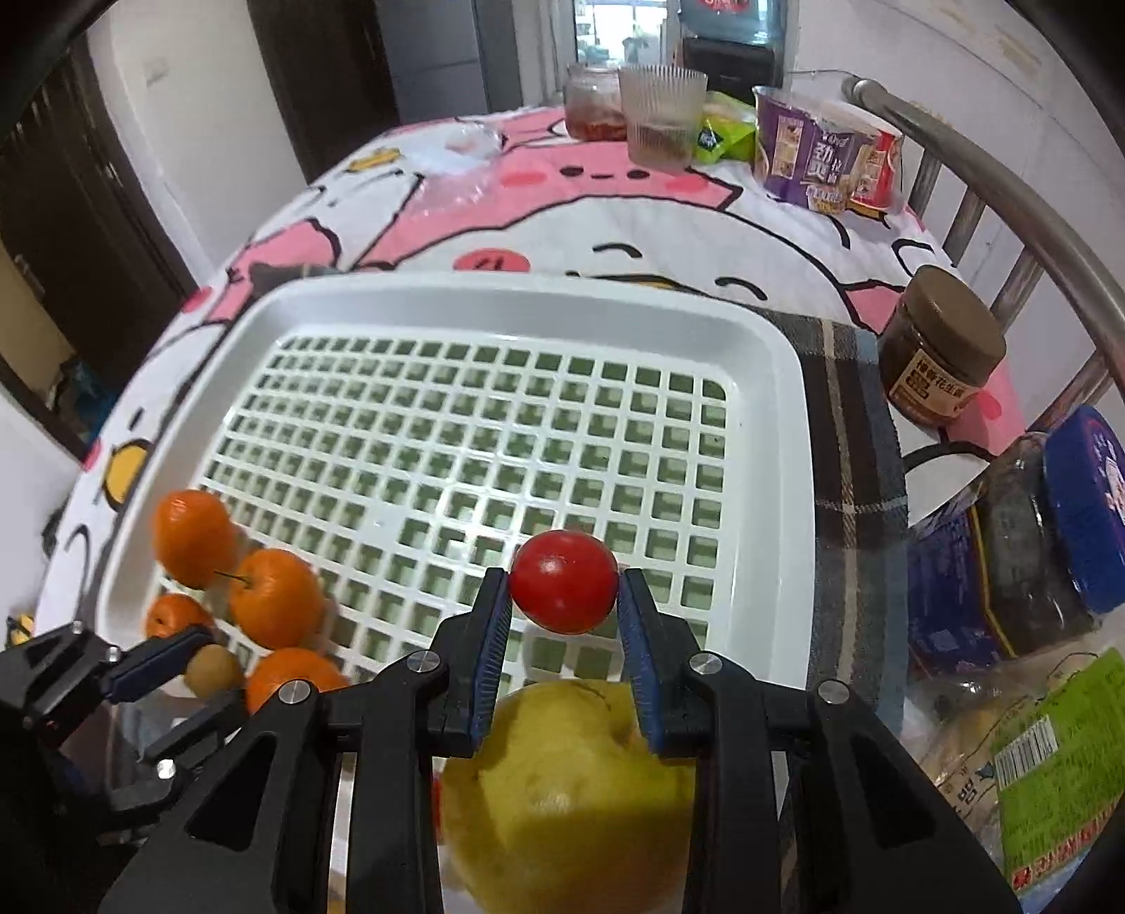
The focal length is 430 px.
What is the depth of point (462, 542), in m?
0.158
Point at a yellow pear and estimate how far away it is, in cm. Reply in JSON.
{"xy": [564, 817], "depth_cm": 6.1}
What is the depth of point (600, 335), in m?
0.197
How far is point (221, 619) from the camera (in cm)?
14.3
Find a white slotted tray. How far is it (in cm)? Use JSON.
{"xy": [392, 429], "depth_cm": 18.6}
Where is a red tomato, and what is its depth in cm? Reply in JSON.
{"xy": [564, 572], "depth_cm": 11.1}
